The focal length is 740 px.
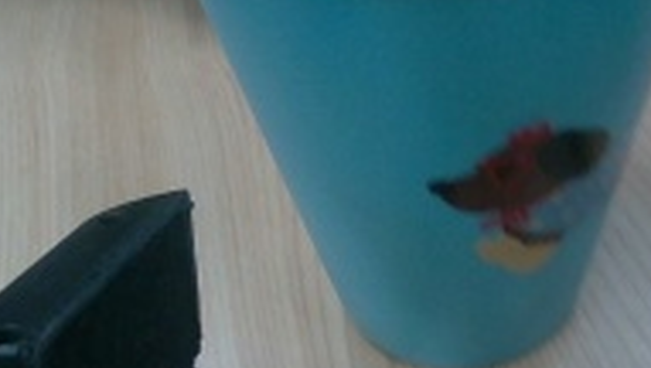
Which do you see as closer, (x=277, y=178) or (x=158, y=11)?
(x=277, y=178)

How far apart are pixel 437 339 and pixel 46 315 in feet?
0.314

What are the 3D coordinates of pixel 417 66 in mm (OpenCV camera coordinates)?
(11, -14, 87)

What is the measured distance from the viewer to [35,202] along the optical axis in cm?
21.9

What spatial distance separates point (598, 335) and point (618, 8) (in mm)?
97

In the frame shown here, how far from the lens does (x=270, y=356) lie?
17.2 cm

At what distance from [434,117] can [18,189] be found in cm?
16.4

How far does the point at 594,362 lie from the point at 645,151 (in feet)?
0.221

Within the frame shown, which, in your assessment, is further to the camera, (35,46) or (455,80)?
(35,46)

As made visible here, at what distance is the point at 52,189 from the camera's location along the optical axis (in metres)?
0.222

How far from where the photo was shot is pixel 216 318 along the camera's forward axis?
0.597 ft

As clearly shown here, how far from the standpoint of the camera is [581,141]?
103 millimetres

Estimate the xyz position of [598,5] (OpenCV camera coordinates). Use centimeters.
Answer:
(3.2, -2.1, 8.3)

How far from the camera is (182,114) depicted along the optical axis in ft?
0.770

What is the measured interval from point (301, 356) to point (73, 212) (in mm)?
83

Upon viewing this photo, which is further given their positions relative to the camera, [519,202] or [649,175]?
[649,175]

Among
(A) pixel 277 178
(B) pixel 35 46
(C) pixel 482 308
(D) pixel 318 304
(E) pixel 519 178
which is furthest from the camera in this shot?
(B) pixel 35 46

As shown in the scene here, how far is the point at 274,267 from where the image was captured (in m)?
0.189

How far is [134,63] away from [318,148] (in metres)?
0.165

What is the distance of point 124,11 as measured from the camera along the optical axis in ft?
0.908

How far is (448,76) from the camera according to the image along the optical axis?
88 millimetres

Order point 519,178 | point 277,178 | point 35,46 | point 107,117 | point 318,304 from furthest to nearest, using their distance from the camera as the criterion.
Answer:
point 35,46 → point 107,117 → point 277,178 → point 318,304 → point 519,178

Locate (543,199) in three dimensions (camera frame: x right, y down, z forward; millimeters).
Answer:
(34, 2, 111)
